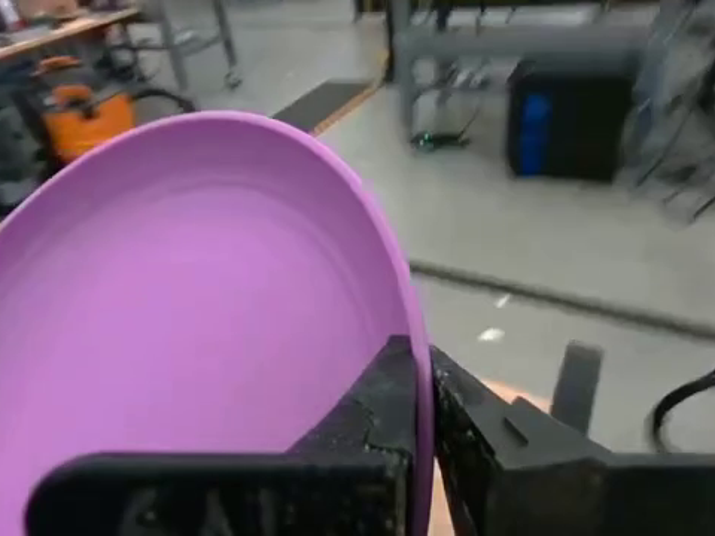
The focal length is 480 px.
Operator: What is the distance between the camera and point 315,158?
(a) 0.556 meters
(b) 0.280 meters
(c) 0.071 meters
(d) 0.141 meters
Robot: d
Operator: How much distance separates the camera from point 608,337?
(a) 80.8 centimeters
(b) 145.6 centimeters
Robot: b
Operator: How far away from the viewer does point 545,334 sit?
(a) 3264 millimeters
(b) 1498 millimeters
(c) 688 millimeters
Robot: b
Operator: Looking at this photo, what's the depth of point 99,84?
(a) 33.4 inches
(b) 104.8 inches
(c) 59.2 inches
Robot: b
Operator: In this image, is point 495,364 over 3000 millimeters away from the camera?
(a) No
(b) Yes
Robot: a
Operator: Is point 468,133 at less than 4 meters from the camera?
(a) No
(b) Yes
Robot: b
